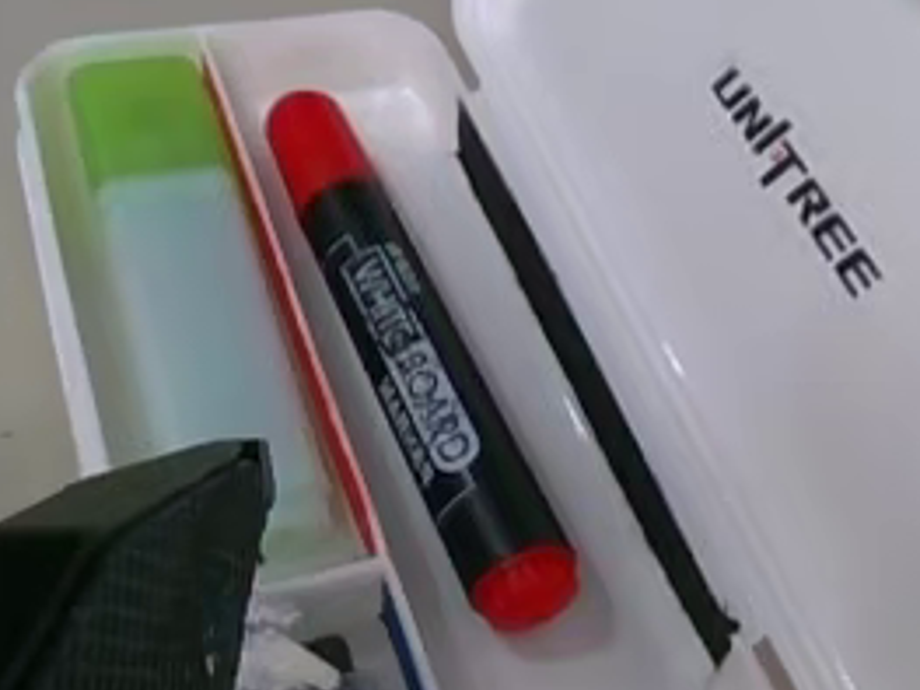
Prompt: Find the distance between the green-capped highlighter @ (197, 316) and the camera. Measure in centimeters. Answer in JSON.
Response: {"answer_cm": 23.9}

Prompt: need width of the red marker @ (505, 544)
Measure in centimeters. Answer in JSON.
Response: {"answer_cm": 1.6}

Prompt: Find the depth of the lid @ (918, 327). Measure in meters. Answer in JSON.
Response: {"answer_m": 0.208}

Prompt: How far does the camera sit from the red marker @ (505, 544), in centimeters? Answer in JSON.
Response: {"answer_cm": 21.2}

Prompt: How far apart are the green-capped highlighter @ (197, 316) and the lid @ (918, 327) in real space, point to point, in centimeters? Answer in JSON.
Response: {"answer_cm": 12.2}

